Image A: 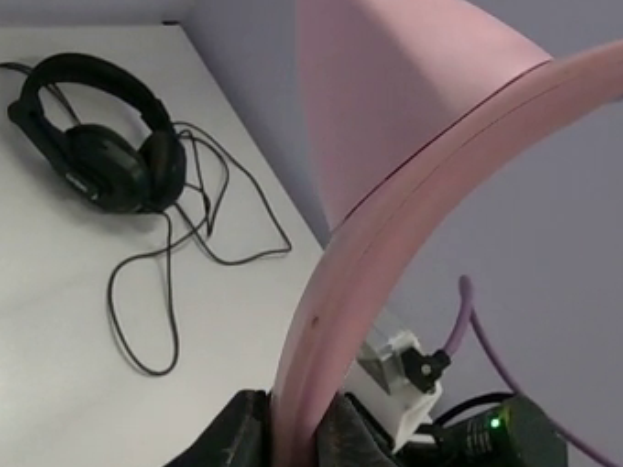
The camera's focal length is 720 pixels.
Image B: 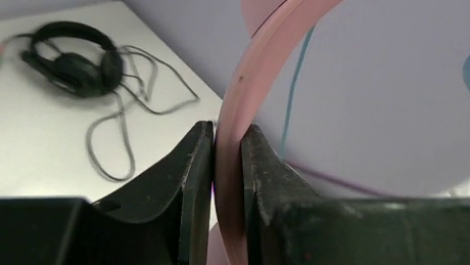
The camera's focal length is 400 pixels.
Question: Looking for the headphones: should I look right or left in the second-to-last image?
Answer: Left

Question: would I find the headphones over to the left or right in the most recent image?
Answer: Left

